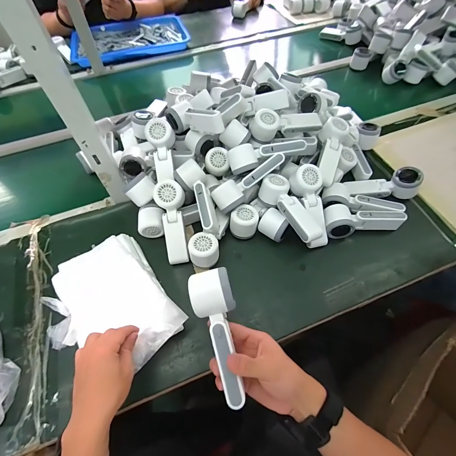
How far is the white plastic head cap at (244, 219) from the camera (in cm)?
55.9
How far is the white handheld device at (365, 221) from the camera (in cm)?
55.0
